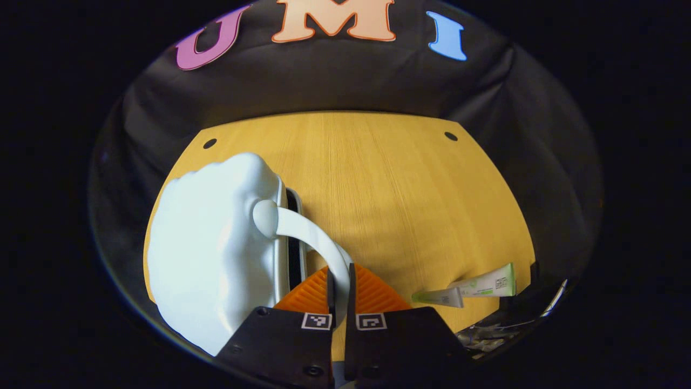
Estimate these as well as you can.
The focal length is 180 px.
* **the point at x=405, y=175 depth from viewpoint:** 385 millimetres
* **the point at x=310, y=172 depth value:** 376 millimetres
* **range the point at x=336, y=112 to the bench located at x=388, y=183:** 376 millimetres
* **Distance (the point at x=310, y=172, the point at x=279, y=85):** 369 millimetres
